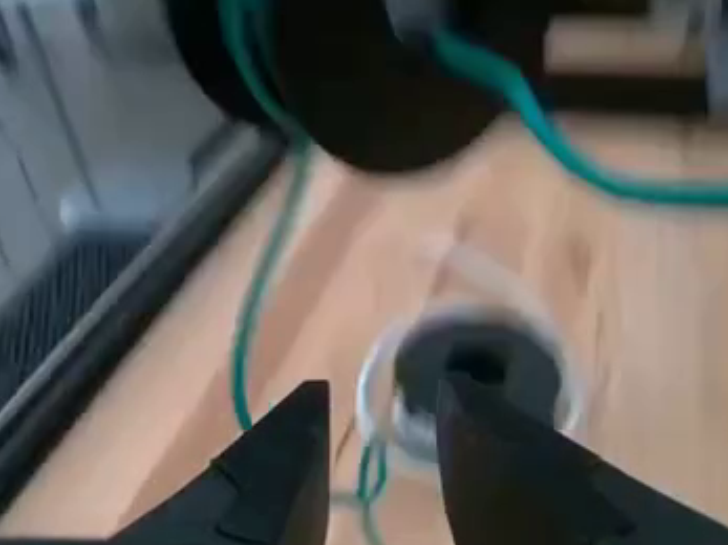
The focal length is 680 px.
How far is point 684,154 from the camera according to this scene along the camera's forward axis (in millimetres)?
454

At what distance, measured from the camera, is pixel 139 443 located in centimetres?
30.3

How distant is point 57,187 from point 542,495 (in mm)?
2205

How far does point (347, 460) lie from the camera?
0.287 m

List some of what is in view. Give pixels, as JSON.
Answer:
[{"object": "teal strand", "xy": [370, 476]}]

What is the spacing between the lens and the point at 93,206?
1.910 meters

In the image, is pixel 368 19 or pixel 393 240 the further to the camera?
pixel 393 240

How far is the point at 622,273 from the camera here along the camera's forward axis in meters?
0.367

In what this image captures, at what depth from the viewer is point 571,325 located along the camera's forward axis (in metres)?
0.339

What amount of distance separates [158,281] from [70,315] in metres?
0.345

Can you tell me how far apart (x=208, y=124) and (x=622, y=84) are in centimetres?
196.0

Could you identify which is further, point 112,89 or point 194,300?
point 112,89

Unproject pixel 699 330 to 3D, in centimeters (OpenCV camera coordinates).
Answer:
(15.8, 2.8, 32.9)

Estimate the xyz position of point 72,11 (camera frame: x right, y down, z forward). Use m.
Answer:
(-1.525, -1.361, 3.482)

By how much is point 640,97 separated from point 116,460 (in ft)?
1.350

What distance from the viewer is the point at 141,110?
2439mm

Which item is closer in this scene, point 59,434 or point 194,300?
point 59,434

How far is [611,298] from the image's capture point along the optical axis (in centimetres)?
35.2
